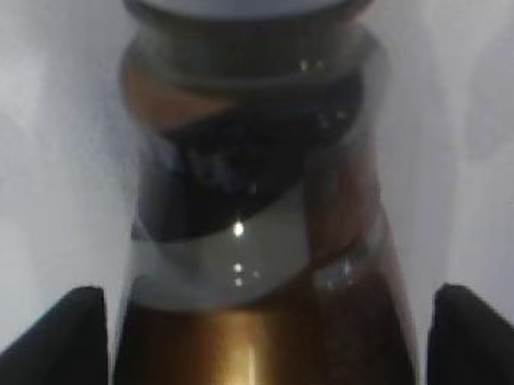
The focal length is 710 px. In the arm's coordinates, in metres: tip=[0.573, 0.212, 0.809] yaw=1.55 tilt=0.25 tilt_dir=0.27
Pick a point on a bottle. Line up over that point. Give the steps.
Bottle: pixel (264, 377)
Where the gripper would land: (269, 337)
Offset right in the picture: about -0.002 m
Offset up in the picture: about 0.009 m (measured in the arm's xy plane; from this camera angle, the point appears below the landing spot)
Picture right, in the arm's axes = (cos(yaw), sin(yaw)) = (cos(1.55), sin(1.55)) = (0.021, 1.000)
Picture up, in the arm's axes = (-sin(yaw), cos(yaw)) = (-1.000, 0.021)
Move = offset right * picture right + offset up * picture up = -0.002 * (0.021, 1.000) + 0.009 * (-1.000, 0.021) = (-0.009, -0.002) m
Goal = tip + move = (0.573, 0.212) + (-0.009, -0.002) = (0.564, 0.210) m
Distance to move = sqrt((-0.009)^2 + (-0.002)^2) = 0.009 m
Lined up before the move (within 0.02 m)? 0.009 < 0.02, so yes
